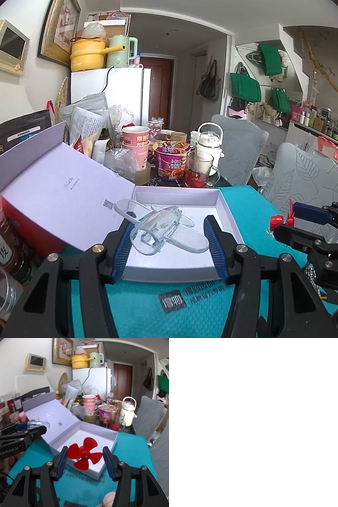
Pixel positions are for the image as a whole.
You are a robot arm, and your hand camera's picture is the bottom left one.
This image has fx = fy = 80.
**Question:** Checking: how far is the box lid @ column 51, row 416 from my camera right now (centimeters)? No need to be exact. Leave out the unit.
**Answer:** 39

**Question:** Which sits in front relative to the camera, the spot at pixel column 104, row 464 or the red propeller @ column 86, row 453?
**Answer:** red propeller @ column 86, row 453

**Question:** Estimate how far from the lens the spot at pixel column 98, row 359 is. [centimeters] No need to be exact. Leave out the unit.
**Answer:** 80

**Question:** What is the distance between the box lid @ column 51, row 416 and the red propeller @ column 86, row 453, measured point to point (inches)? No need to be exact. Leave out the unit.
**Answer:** 13

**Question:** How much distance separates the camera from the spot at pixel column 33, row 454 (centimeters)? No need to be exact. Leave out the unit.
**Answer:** 31

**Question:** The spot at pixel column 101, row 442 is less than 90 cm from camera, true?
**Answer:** yes

